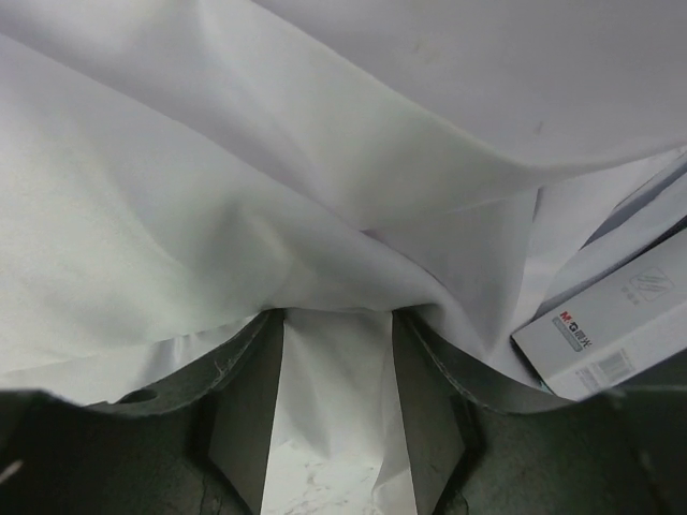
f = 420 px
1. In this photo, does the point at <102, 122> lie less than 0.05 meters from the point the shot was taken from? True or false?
false
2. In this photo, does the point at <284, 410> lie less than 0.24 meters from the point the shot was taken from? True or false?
true
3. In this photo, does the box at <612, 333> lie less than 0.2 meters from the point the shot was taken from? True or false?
true
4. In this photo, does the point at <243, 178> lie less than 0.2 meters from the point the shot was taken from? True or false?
true
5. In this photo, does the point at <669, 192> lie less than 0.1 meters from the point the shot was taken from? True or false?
false
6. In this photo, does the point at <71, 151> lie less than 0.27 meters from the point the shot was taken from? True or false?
true
